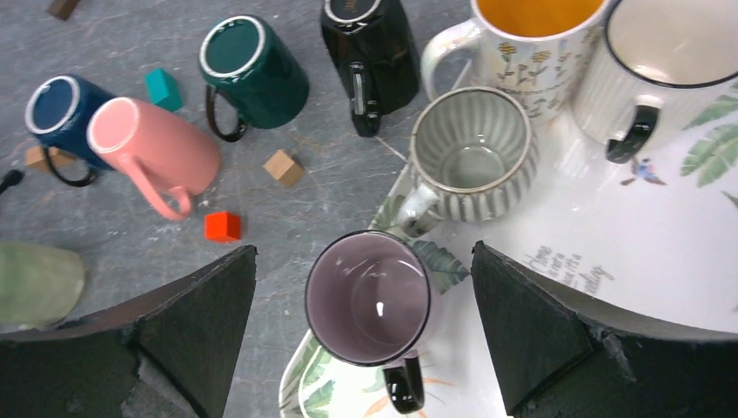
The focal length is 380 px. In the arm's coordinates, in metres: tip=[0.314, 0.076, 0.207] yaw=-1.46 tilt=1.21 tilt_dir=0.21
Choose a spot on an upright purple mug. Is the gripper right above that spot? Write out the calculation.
Upright purple mug: pixel (370, 296)
Spot straight below the gripper: (420, 294)
Error right in the image ≈ -0.044 m
Error up in the image ≈ -0.001 m
Image right, in the arm's axes = (cos(yaw), sin(yaw)) = (cos(-1.46), sin(-1.46)) = (0.111, -0.994)
Image up, in the arm's axes = (-sin(yaw), cos(yaw)) = (0.994, 0.111)
Move = error right × image right + error up × image up = -0.044 × (0.111, -0.994) + (-0.001) × (0.994, 0.111) = (-0.006, 0.044) m
New position = tip + move = (0.314, 0.076) + (-0.006, 0.044) = (0.308, 0.120) m
Distance to move = √((-0.006)² + 0.044²) = 0.044 m
Lined up (within 0.02 m)? 0.044 ≥ 0.02, so no
